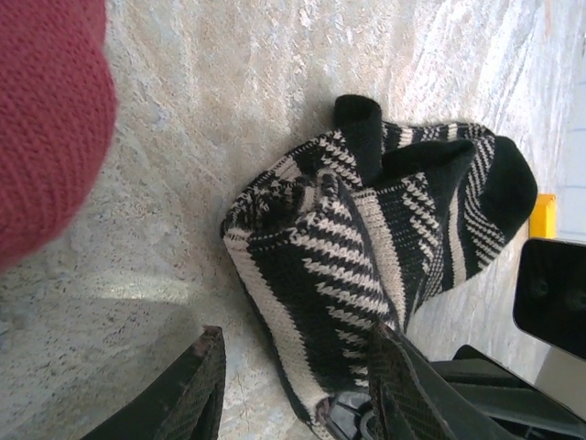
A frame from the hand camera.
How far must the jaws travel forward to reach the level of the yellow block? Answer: About 22.2 cm.
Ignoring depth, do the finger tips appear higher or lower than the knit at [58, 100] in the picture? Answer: Lower.
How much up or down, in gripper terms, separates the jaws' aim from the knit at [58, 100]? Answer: 6.5 cm up.
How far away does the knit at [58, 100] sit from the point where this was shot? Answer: About 5.1 cm.
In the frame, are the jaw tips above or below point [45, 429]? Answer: Above.
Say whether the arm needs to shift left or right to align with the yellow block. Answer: Right.
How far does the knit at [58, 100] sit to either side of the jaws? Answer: 3.5 cm left.
